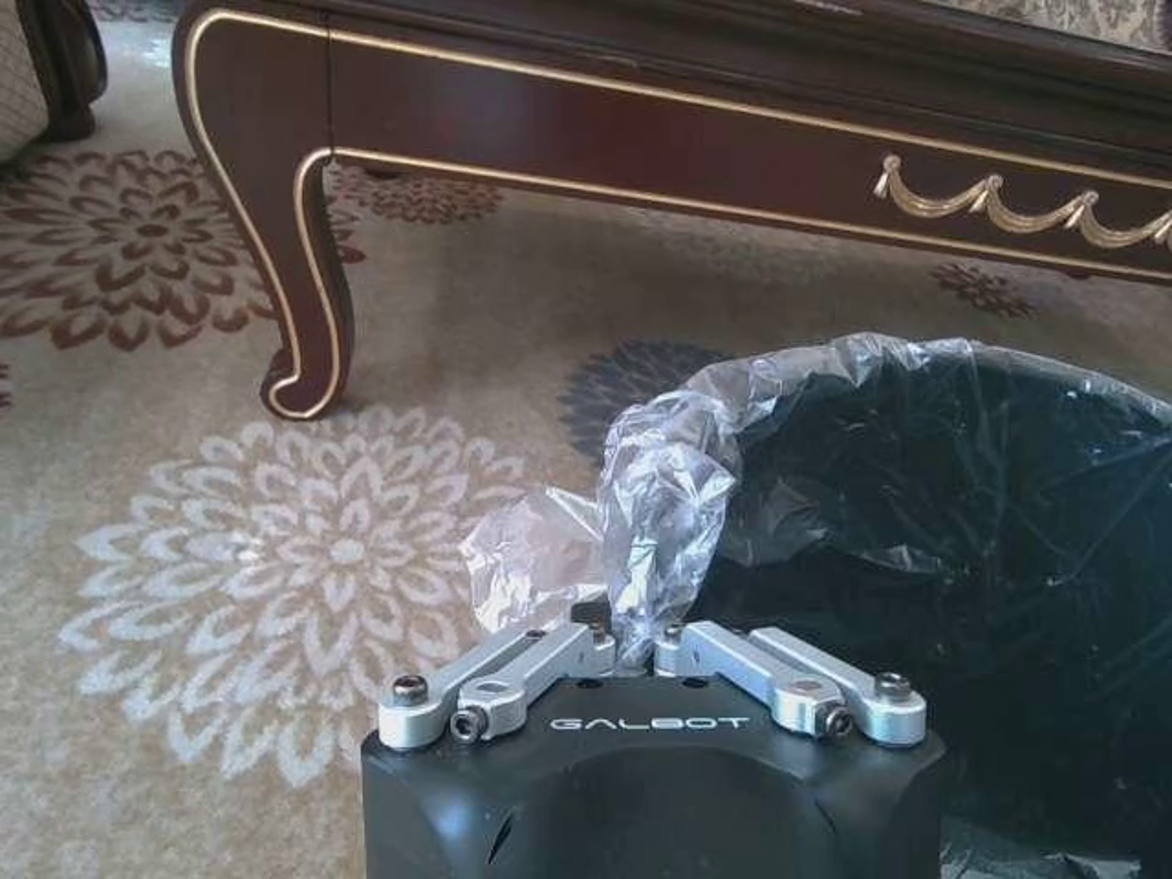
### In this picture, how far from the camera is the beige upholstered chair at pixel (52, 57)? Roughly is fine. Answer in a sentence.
The beige upholstered chair at pixel (52, 57) sits about 110 cm away.

